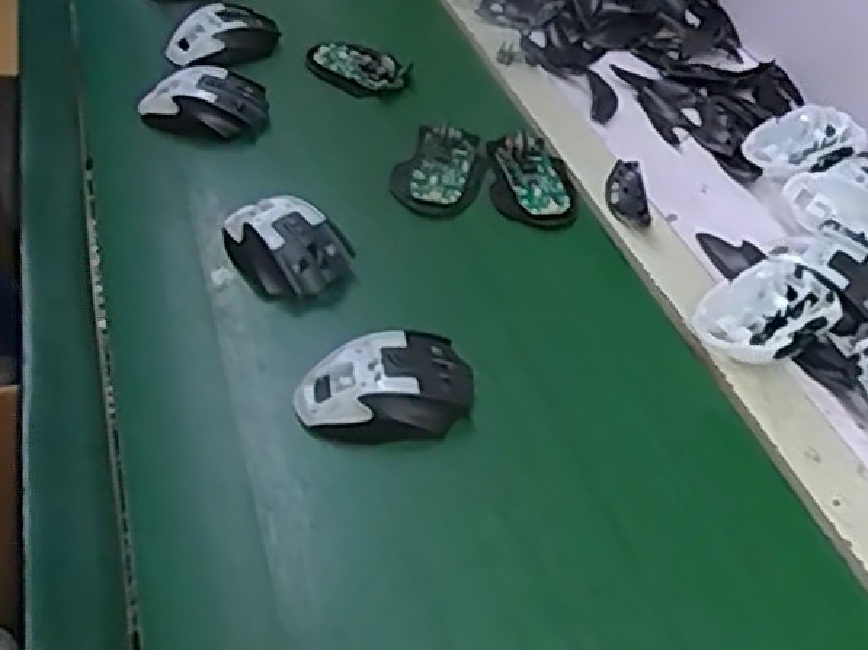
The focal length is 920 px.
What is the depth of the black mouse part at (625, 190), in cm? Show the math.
Edge pixels: (620, 159), (635, 229)
Actual size: about 6.3 cm
Size in the image = sqrt((635 - 620)^2 + (229 - 159)^2) = 72 px
Distance from the camera = focal length * actual size / size in the image = 920 * 6.3 / 72 = 80.5 cm
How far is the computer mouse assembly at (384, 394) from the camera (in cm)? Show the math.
Edge pixels: (292, 394), (474, 380)
Actual size: about 12.0 cm
Size in the image = sqrt((474 - 292)^2 + (394 - 380)^2) = 183 px
Distance from the camera = focal length * actual size / size in the image = 920 * 12.0 / 183 = 60.3 cm
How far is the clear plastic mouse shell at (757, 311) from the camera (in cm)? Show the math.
Edge pixels: (706, 346), (823, 281)
Actual size: about 10.0 cm
Size in the image = sqrt((823 - 706)^2 + (346 - 281)^2) = 134 px
Distance from the camera = focal length * actual size / size in the image = 920 * 10.0 / 134 = 68.7 cm
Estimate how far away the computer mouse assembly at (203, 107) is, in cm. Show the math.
Edge pixels: (137, 102), (270, 118)
Actual size: about 12.4 cm
Size in the image = sqrt((270 - 137)^2 + (118 - 102)^2) = 134 px
Distance from the camera = focal length * actual size / size in the image = 920 * 12.4 / 134 = 85.1 cm
